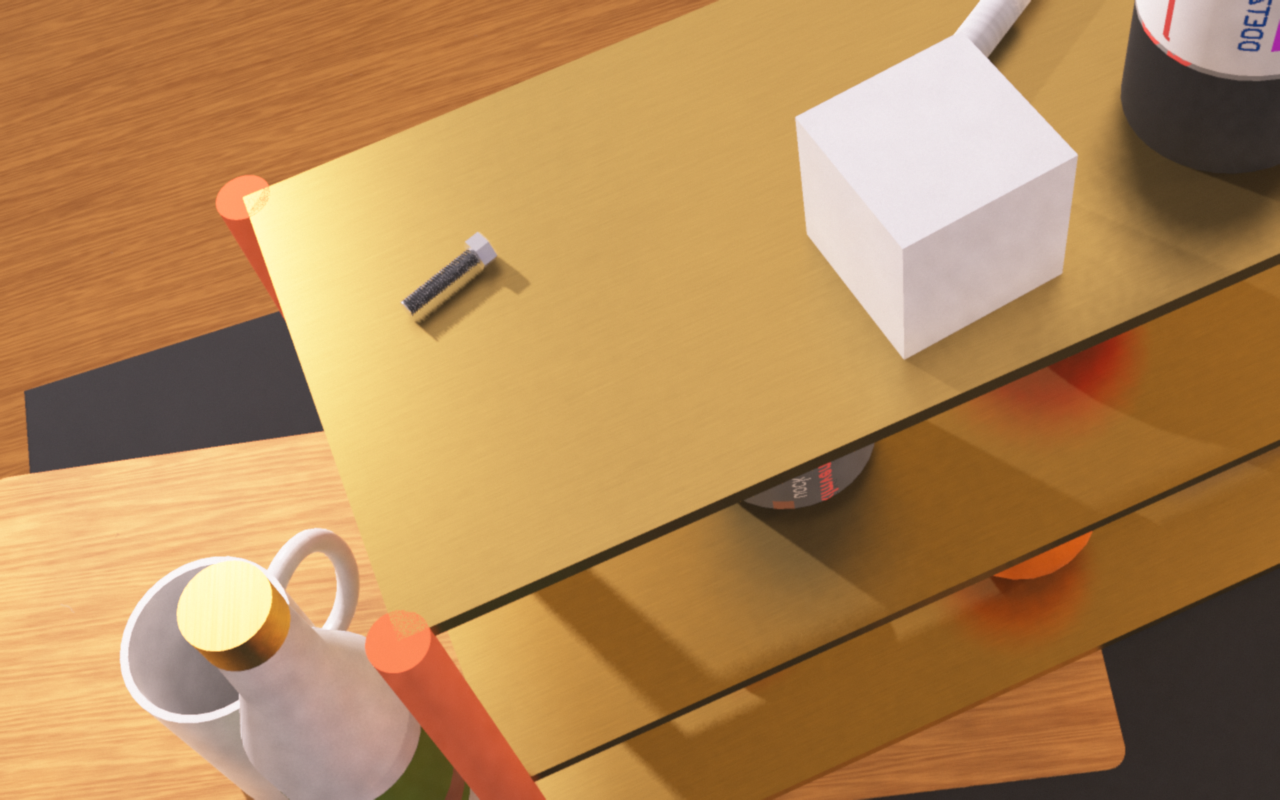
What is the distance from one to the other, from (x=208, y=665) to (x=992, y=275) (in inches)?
15.82

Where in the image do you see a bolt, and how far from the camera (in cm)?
(452, 272), 48.0 cm

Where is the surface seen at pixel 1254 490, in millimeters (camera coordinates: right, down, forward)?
(269, 40, 693)

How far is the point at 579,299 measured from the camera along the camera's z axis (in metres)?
0.48

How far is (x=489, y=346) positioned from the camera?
47.2 cm

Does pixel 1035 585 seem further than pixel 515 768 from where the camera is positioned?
Yes

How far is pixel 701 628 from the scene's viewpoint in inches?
21.95

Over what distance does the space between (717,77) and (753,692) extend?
0.937 feet

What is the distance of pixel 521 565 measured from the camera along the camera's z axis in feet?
1.42

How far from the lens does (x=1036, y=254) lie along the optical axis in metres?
0.44

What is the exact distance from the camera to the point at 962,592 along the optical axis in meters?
0.69

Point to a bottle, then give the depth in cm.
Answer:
(310, 697), 52.1 cm

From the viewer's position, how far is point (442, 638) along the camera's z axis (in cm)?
72.3

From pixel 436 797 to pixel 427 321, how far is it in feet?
0.71

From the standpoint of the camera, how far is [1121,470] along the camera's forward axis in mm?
564

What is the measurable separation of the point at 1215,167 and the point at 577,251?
7.47 inches

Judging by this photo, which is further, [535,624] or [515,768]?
[535,624]

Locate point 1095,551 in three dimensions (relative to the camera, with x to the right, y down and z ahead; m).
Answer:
(0.198, 0.066, 0.690)

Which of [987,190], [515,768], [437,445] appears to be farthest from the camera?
[515,768]
